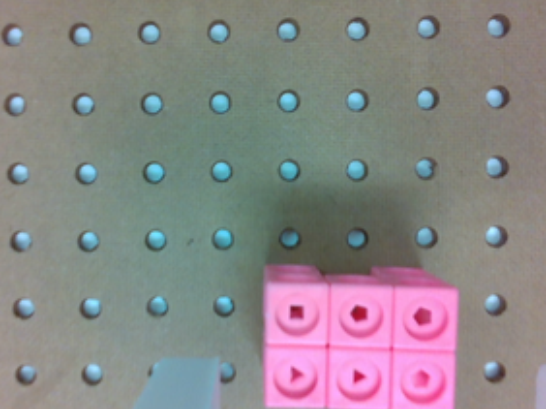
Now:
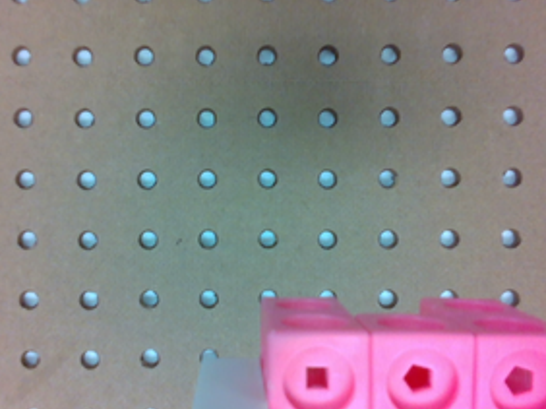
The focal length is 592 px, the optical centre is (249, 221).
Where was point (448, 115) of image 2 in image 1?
[494, 96]
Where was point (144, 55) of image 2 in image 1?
[149, 31]
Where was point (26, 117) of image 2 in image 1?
[18, 103]
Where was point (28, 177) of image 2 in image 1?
[21, 171]
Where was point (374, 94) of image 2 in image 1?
[410, 72]
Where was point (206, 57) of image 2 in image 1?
[219, 32]
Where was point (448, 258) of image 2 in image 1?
[494, 259]
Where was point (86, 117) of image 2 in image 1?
[84, 102]
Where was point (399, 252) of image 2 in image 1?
[439, 252]
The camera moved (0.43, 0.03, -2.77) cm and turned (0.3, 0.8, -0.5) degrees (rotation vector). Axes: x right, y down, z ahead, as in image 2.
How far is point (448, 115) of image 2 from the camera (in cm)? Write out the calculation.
Match in image 1: (494, 96)
Lens distortion: small
Without the rotation = (494, 96) rotated by (-0.3, -0.8, 0.5) degrees = (485, 102)
Disparity in x = 485 − 448 = 37 px
Pixels from centre = 485 − 249 = 236 px
Depth = (focal length × move right − pixels from centre × move ahead) / disparity = (592 × 0.43 − 236 × (-2.77)) / 37 = (254.56 − (-653.72)) / 37 = 908.28 / 37 = 24.5 cm
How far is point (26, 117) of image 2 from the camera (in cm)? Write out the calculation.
Match in image 1: (18, 103)
Lens distortion: small
Without the rotation = (18, 103) rotated by (-0.3, -0.8, 0.5) degrees = (10, 104)
Disparity in x = 10 − 26 = -16 px
Pixels from centre = 10 − 249 = -239 px
Depth = (focal length × move right − pixels from centre × move ahead) / disparity = (592 × 0.43 − (-239) × (-2.77)) / (-16) = (254.56 − 662.03) / (-16) = -407.47 / (-16) = 25.5 cm
